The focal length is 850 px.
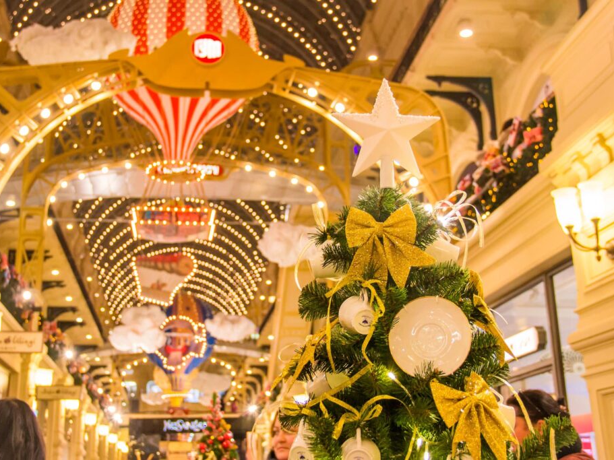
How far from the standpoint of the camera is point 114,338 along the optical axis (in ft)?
69.3

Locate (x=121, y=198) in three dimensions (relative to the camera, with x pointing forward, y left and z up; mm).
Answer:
(20306, 4437, 758)

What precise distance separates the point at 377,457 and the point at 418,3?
10086 mm

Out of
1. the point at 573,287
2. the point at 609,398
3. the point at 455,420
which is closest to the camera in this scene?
the point at 455,420

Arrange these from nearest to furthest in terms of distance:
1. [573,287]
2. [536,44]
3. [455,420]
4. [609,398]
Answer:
[455,420] → [609,398] → [573,287] → [536,44]

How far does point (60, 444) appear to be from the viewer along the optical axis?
19.5 meters

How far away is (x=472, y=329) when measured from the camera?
235cm

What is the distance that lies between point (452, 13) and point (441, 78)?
1341 millimetres

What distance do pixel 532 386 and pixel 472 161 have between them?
3.24 meters

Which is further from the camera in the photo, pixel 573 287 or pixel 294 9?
pixel 294 9

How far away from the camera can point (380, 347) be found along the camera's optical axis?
7.32 feet

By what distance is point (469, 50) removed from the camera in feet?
30.2

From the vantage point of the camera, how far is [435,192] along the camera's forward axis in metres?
7.73

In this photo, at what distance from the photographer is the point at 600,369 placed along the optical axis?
5.84 metres

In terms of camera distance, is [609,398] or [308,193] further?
[308,193]

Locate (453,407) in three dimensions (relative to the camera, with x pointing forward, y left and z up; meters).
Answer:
(2.05, -0.35, -0.43)

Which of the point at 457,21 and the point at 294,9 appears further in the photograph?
the point at 294,9

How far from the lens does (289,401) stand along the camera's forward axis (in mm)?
2326

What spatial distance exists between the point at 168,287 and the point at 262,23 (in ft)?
36.6

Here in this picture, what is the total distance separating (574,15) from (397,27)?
466 cm

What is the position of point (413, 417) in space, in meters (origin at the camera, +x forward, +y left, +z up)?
(2.11, -0.26, -0.47)

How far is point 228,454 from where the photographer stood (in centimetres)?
1056

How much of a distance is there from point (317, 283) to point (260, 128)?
1381 cm
